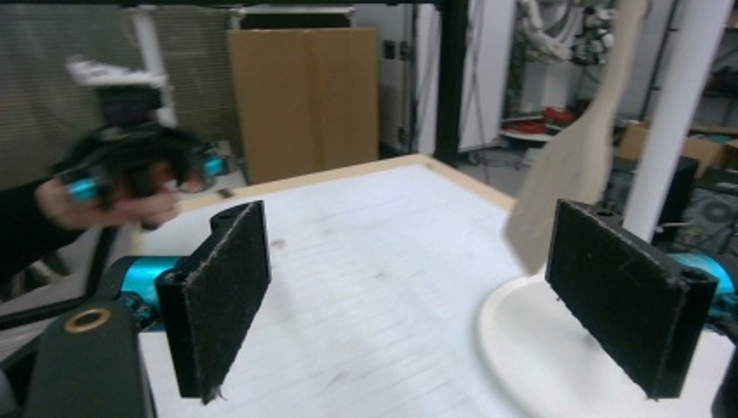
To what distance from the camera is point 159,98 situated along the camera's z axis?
35.7 cm

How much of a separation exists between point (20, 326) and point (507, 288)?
1657 mm

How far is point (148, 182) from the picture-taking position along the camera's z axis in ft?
1.265

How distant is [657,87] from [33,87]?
4057mm

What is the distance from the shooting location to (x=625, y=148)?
2.416m

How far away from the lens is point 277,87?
1.891 meters

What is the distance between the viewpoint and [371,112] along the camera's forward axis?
213.9cm

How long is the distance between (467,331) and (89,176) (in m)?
0.348

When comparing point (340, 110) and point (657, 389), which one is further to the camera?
point (340, 110)

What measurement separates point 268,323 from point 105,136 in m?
0.231

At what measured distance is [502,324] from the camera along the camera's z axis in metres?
0.349

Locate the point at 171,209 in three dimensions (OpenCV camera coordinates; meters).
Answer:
(-0.212, 0.002, 0.405)

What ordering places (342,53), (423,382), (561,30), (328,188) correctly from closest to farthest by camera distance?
(423,382) < (328,188) < (342,53) < (561,30)

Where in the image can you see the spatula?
(575, 164)

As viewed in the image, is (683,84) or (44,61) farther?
(44,61)

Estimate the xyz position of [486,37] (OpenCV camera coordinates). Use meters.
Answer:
(0.754, -1.096, 2.417)

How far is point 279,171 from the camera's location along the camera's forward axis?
2.071 metres

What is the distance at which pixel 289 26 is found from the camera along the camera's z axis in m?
2.008
